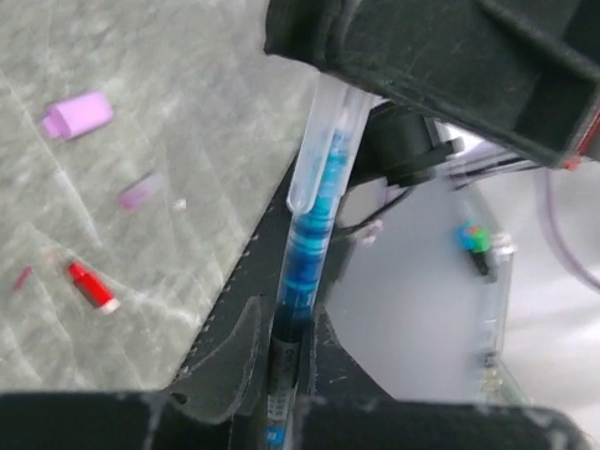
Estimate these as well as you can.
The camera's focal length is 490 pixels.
Question: How wide is the magenta cap at pixel column 73, row 117, for grasping purposes? (in centimetres)
Answer: 2.5 centimetres

Question: Looking at this photo, is the blue pen at pixel column 341, row 108 or the magenta cap at pixel column 73, row 117 farther from where the picture was taken?
Answer: The magenta cap

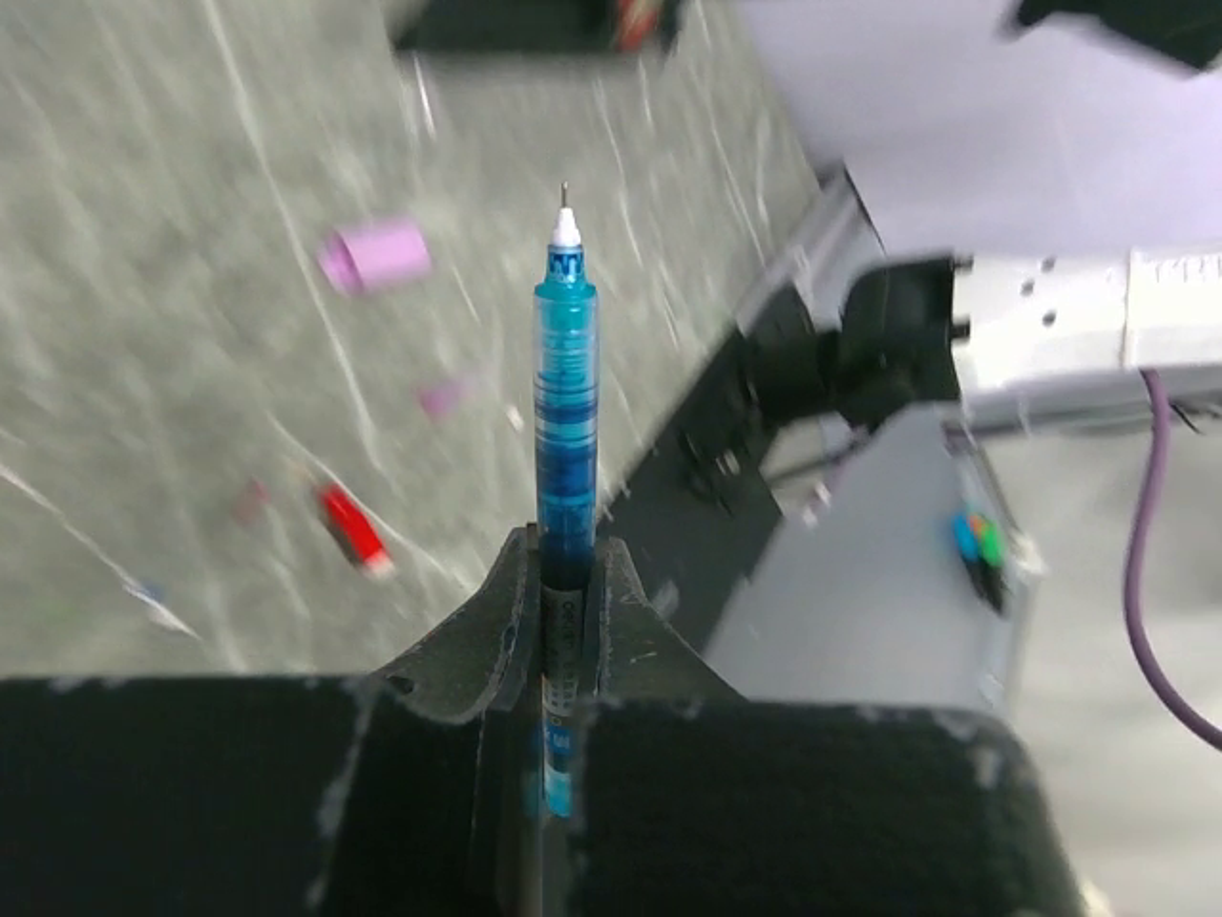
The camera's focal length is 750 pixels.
Question: Looking at this photo, is the blue pen at pixel column 566, row 297 or the magenta cap at pixel column 363, row 258 farther from where the picture was taken?
Answer: The magenta cap

